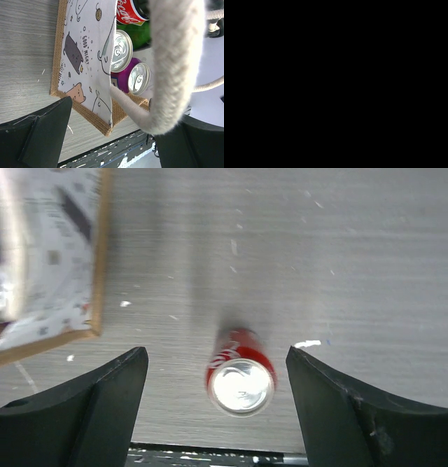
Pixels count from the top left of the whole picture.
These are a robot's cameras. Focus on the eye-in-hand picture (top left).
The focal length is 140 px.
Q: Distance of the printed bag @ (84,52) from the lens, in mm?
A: ~163 mm
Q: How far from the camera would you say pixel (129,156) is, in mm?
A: ~467 mm
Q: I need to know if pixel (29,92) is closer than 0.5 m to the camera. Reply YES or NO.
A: YES
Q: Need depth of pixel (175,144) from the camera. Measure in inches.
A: ~3.5 in
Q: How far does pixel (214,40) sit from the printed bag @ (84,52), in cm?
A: ~75.1 cm
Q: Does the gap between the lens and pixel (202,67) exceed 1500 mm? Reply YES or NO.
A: NO
